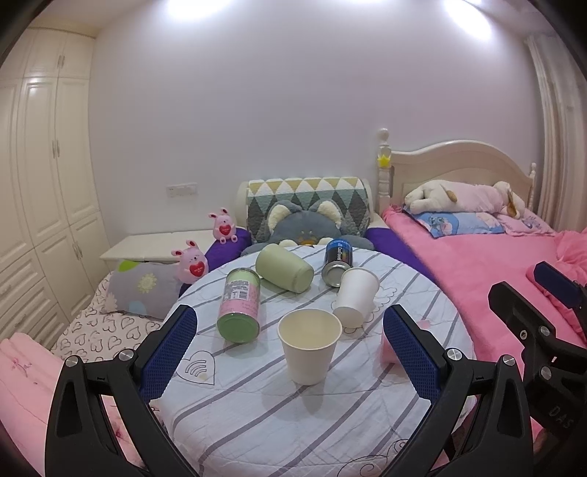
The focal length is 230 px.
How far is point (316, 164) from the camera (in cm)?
123.6
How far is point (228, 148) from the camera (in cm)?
121.9
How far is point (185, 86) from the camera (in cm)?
104.5
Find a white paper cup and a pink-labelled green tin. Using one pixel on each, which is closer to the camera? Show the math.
White paper cup: pixel (308, 333), depth ≈ 26.1 cm
Pink-labelled green tin: pixel (237, 323), depth ≈ 29.9 cm
Compare the depths: 26.1 < 29.9
Answer: white paper cup
